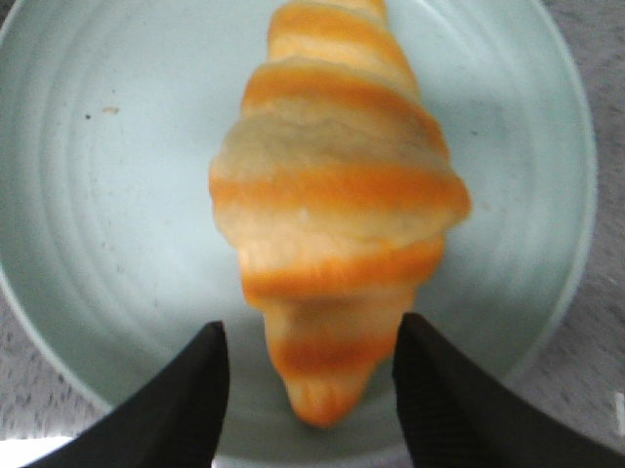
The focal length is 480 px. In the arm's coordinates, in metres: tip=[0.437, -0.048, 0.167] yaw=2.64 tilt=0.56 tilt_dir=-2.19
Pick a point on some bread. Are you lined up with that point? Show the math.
Bread: pixel (336, 205)
Spot straight below the gripper: (314, 349)
Gap right in the image ~ 0.006 m
Gap up in the image ~ 0.039 m
Image right, in the arm's axes = (cos(yaw), sin(yaw)) = (cos(2.64), sin(2.64)) = (-0.877, 0.481)
Image up, in the arm's axes = (-sin(yaw), cos(yaw)) = (-0.481, -0.877)
Move = gap right * image right + gap up * image up = 0.006 * (-0.877, 0.481) + 0.039 * (-0.481, -0.877) = (-0.024, -0.031) m
New position = tip + move = (0.437, -0.048) + (-0.024, -0.031) = (0.413, -0.079) m
Length of the move = sqrt((-0.024)**2 + (-0.031)**2) = 0.039 m
Lined up (within 0.02 m)? 0.039 >= 0.02, so no
